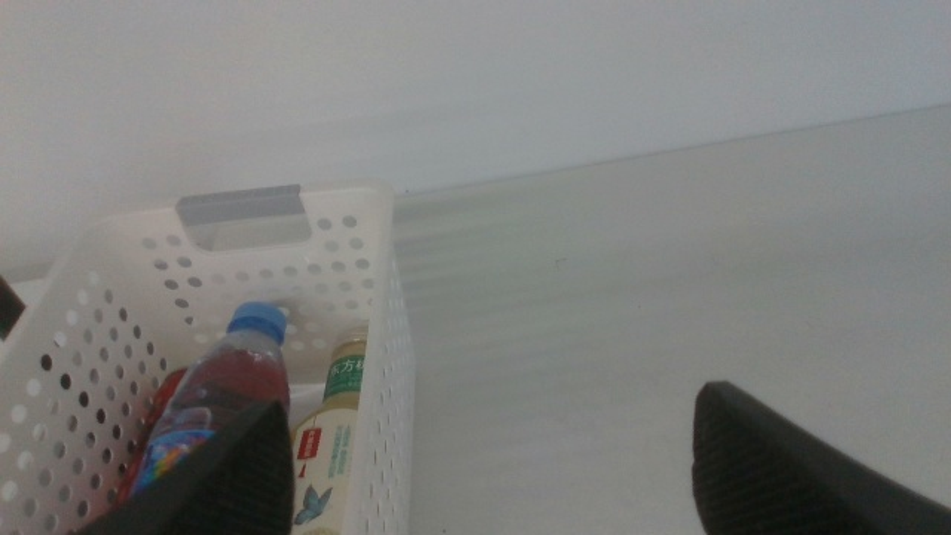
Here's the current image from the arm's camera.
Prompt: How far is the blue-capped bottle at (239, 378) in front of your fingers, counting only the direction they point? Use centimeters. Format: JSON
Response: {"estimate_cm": 20.9}

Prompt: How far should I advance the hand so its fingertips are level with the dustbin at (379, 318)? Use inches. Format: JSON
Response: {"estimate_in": 7.4}

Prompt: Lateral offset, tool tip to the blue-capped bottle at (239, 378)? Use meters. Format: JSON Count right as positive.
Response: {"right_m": -0.126}

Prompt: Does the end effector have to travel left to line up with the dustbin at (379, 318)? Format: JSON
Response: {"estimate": true}

